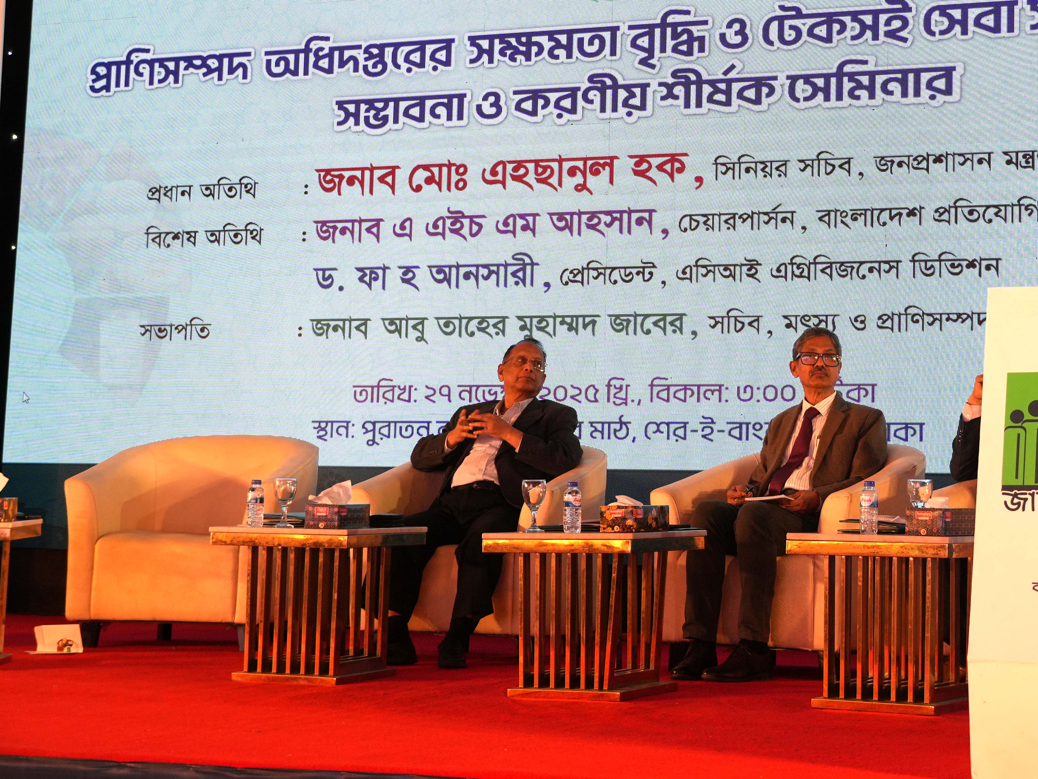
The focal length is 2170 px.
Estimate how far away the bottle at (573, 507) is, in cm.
672.8
